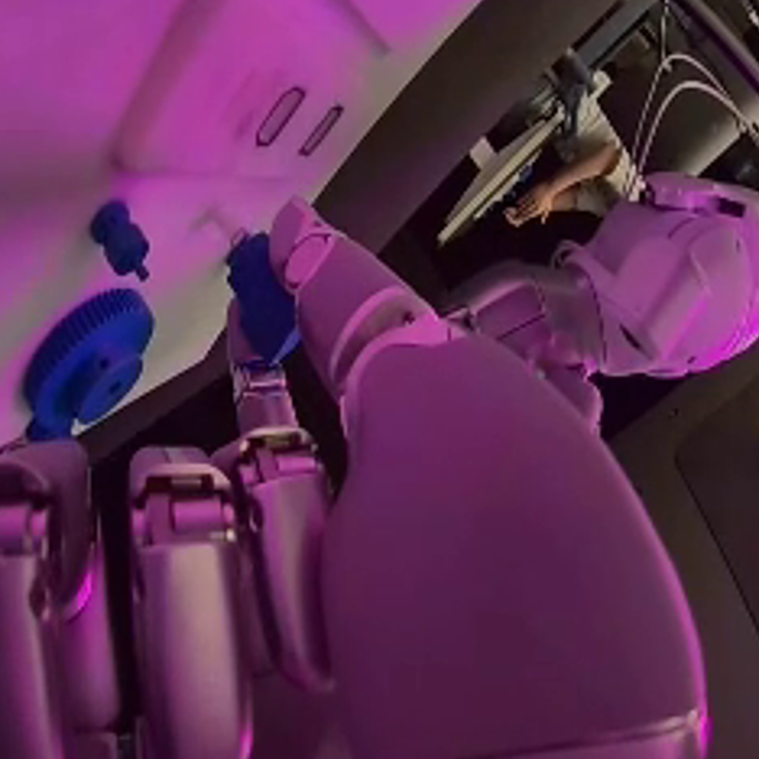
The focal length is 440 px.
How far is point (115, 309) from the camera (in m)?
0.155
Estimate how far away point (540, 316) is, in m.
0.233
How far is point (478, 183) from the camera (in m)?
1.390
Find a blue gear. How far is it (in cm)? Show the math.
Position in the image: (92, 358)
Edges: (30, 422), (147, 305)
Size in the image = sqrt((147 - 30)^2 + (422 - 305)^2) = 165 px
Actual size ≈ 6.4 cm
Distance from the camera = focal length * actual size / size in the image = 440 * 6.4 / 165 = 17.1 cm
